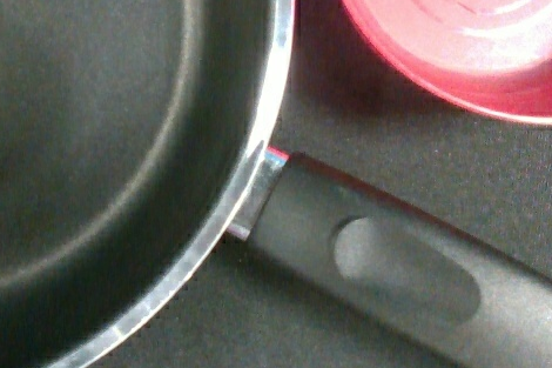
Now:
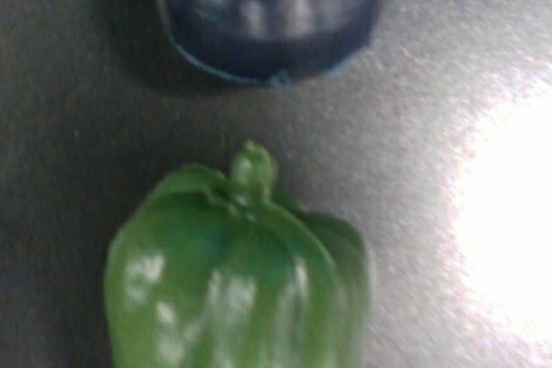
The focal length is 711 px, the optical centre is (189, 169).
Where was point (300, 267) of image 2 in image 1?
out of view
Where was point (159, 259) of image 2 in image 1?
out of view
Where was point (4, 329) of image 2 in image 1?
out of view
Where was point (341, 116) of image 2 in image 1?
out of view
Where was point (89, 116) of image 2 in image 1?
out of view
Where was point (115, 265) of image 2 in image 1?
out of view
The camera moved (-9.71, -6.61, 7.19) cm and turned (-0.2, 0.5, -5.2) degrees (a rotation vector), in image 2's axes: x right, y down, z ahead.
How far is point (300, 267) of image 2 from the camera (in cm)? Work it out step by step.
Same point in image 1: out of view, so can't triangulate
Estimated depth ≈ 11.1 cm
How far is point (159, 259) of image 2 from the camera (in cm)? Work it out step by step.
Same point in image 1: out of view, so can't triangulate
Estimated depth ≈ 11.6 cm
